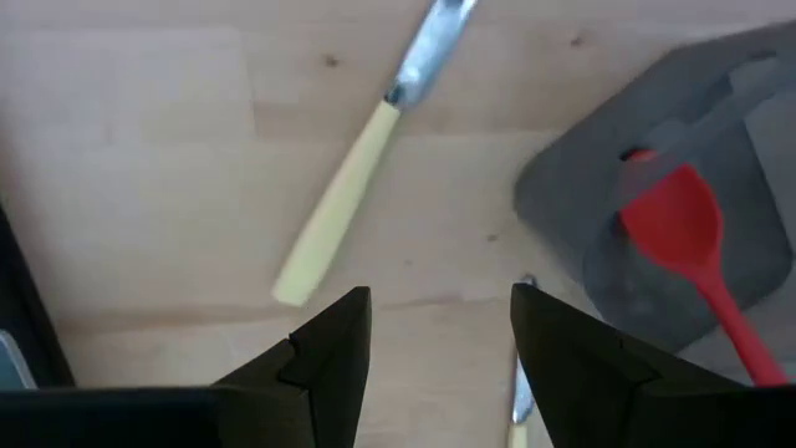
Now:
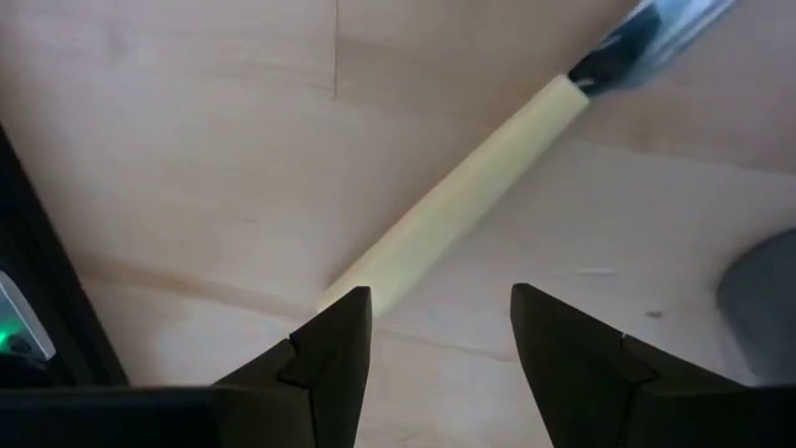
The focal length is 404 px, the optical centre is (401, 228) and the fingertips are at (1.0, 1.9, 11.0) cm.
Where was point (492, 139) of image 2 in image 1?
[355, 146]
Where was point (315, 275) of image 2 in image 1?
[261, 277]
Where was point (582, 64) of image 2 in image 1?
[391, 90]
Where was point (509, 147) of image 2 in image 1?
[365, 147]
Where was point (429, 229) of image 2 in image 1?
[332, 211]
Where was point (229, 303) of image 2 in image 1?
[197, 324]
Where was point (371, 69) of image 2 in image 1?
[275, 116]
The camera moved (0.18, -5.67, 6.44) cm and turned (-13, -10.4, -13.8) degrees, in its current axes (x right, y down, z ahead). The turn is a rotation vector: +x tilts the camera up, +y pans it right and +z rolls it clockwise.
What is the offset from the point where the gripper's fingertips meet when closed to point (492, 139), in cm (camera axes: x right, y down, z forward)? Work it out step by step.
Match in image 1: (355, 146)
Lens distortion: small
Corrected for the turn = (355, 146) rotated by (13, 10.4, 13.8) degrees = (462, 44)
Parallax in y = 44 - 139 = -95 px
Pixels from centre = 44 - 228 = -184 px
Depth = (focal length × move down - pixels from centre × move ahead) / parallax = (404 × (-5.67) - (-184) × 6.44) / (-95) = (-2290.68 - (-1184.96)) / (-95) = -1105.72 / (-95) = 11.6 cm
Right of the camera = (x - centre x) × depth / focal length = (492 - 401) × 11.6 / 404 = 2.6 cm
Down from the camera = (y - centre y) × depth / focal length = (139 - 228) × 11.6 / 404 = -2.6 cm
From the fingertips = (right, down, depth) - fingertips = (2.6, -2.6, 11.6) - (1.0, 1.9, 11.0) = (1.6, -4.5, 0.6) cm
Is that point where the fingertips would close? no
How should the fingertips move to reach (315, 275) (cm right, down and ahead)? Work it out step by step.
Match in image 1: (261, 277)
Lens distortion: small
Corrected for the turn = (261, 277) rotated by (13, 10.4, 13.8) degrees = (342, 160)
Parallax in y = 160 - 275 = -115 px
Pixels from centre = 160 - 228 = -68 px
Depth = (focal length × move down - pixels from centre × move ahead) / parallax = (404 × (-5.67) - (-68) × 6.44) / (-115) = (-2290.68 - (-437.92)) / (-115) = -1852.76 / (-115) = 16.1 cm
Right of the camera = (x - centre x) × depth / focal length = (315 - 401) × 16.1 / 404 = -3.4 cm
Down from the camera = (y - centre y) × depth / focal length = (275 - 228) × 16.1 / 404 = 1.9 cm
From the fingertips = (right, down, depth) - fingertips = (-3.4, 1.9, 16.1) - (1.0, 1.9, 11.0) = (-4.4, 0.0, 5.1) cm
Is that point where the fingertips would close? no
